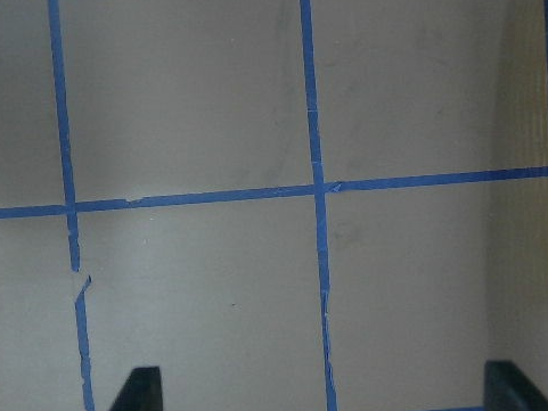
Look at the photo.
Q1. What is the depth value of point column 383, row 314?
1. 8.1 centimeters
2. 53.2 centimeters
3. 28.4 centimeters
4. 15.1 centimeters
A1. 2

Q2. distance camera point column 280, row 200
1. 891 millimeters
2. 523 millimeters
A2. 2

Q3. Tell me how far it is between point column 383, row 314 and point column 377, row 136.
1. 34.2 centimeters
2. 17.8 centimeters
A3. 2

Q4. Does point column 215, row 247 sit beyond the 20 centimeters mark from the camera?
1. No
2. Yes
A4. 2

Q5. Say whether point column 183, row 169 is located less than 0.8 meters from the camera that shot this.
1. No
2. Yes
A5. 2

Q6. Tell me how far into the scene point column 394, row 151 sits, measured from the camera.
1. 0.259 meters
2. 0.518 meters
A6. 2

